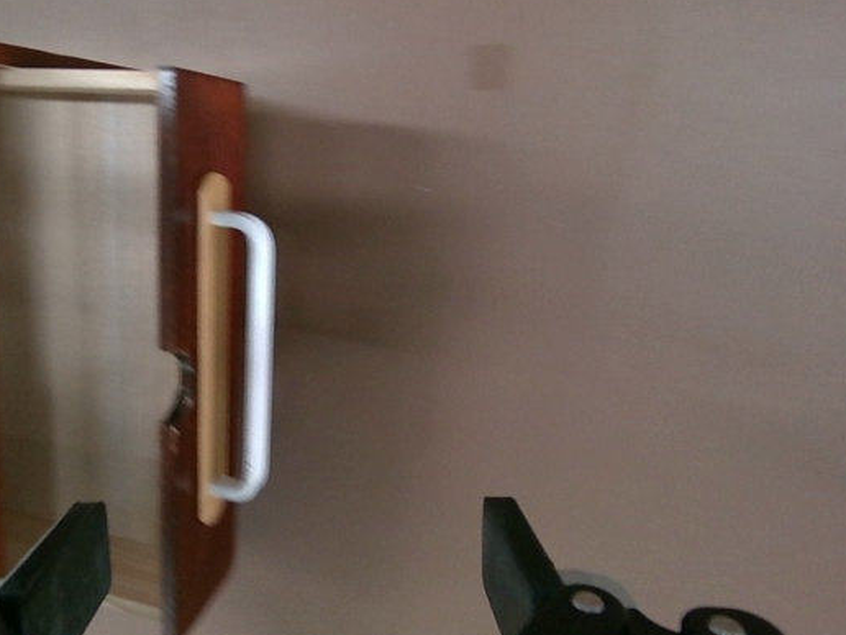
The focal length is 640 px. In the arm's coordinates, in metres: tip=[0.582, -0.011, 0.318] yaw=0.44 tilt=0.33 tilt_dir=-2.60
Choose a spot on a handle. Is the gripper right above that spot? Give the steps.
Handle: at (243, 488)
Spot straight below the gripper: (457, 264)
Gap right in the image ≈ -0.109 m
Gap up in the image ≈ -0.119 m
Image right, in the arm's axes = (cos(yaw), sin(yaw)) = (cos(0.44), sin(0.44)) = (0.905, 0.426)
Image up, in the arm's axes = (-sin(yaw), cos(yaw)) = (-0.426, 0.905)
Move = gap right * image right + gap up * image up = -0.109 * (0.905, 0.426) + (-0.119) * (-0.426, 0.905) = (-0.048, -0.154) m
Goal = tip + move = (0.582, -0.011) + (-0.048, -0.154) = (0.534, -0.165) m
Distance to move = sqrt((-0.048)^2 + (-0.154)^2) = 0.161 m
Lined up (within 0.02 m)? 0.161 >= 0.02, so no
